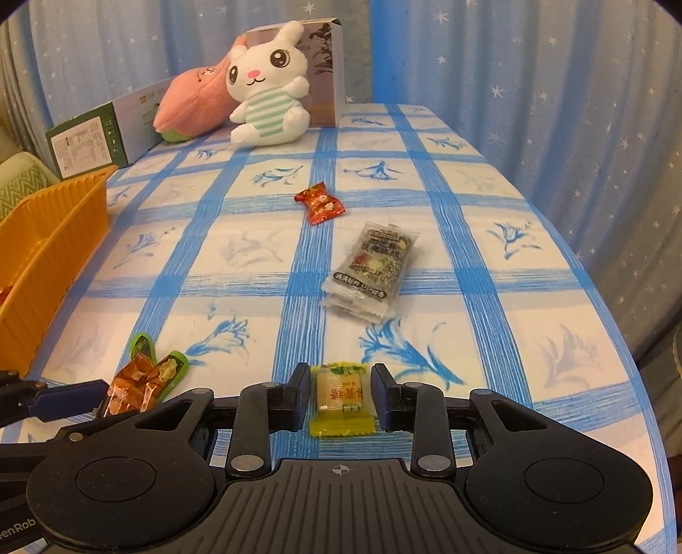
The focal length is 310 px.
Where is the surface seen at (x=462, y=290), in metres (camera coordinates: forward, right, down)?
(0.215, 0.087, -0.003)

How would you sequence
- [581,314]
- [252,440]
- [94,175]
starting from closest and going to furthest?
[252,440], [581,314], [94,175]

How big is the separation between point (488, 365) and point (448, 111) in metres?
0.61

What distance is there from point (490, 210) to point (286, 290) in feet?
0.69

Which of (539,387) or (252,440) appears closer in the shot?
(252,440)

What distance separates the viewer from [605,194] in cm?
57.5

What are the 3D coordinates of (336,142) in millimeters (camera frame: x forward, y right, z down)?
(404, -4, -210)

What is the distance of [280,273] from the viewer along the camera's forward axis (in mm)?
234

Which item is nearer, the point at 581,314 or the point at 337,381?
the point at 337,381

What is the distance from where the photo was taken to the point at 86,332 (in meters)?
0.20

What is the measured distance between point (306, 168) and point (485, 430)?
34.1cm

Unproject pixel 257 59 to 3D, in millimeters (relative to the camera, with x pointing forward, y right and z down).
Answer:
(330, -109, -314)

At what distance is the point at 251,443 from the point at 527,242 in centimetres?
27.8

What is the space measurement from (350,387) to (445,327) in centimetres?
8.9

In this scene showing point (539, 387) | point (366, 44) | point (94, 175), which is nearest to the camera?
point (539, 387)

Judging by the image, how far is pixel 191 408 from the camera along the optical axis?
0.07 meters

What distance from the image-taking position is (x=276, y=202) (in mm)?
301

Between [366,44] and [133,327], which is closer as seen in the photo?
[133,327]

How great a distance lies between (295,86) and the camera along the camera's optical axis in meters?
0.35

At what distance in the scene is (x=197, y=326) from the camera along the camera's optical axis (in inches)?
7.96

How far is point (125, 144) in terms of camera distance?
1.342ft

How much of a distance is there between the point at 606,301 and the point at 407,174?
0.98 m

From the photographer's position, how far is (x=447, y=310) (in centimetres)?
20.3
